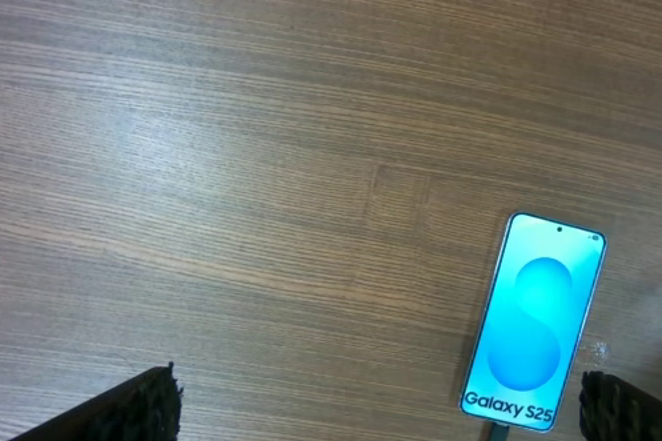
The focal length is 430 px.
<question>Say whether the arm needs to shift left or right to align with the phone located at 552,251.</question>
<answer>Right, judging by the image.</answer>
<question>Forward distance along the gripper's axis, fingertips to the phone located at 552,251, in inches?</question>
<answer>I'd say 7.6 inches.</answer>
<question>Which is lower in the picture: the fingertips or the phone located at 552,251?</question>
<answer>In the picture, the fingertips appear lower than the phone located at 552,251.</answer>
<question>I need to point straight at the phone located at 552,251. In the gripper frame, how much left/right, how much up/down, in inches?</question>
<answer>Move the gripper 4.4 inches to the right and 2.5 inches down.</answer>
